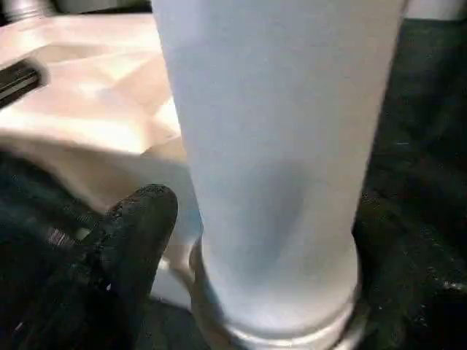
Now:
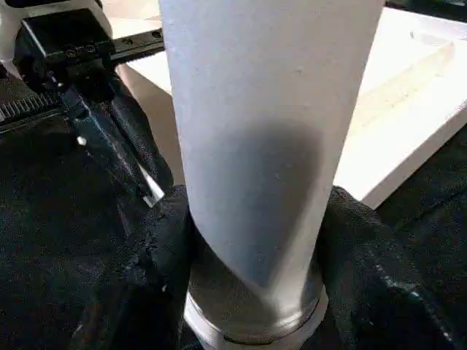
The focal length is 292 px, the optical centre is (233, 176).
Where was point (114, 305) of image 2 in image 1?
on the gripper
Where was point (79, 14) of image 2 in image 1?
out of view
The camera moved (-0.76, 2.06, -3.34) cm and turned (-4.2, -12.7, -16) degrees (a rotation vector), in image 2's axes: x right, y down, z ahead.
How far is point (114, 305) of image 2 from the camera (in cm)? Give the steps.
In image 1: it moves with the camera, so can't triangulate
Estimated depth ≈ 5.8 cm
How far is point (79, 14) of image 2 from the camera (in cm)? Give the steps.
In image 1: out of view, so can't triangulate
Estimated depth ≈ 15.9 cm
